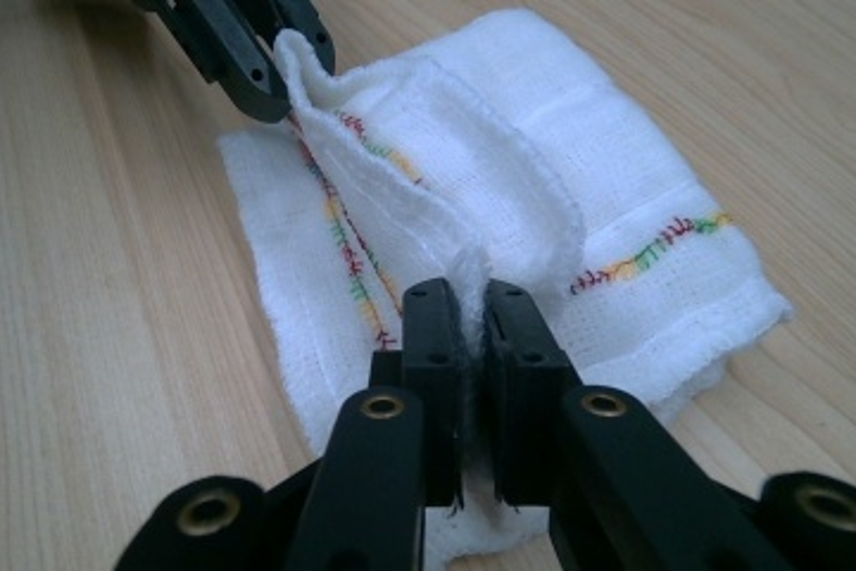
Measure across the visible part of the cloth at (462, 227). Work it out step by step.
Physical span ~ 13.1 cm
Edge pixels: (253, 248), (717, 202)
Span in the image = sqrt((717 - 253)**2 + (248 - 202)**2) = 466 px
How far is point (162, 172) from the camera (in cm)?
18.1
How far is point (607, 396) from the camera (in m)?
0.069
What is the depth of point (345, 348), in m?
0.113
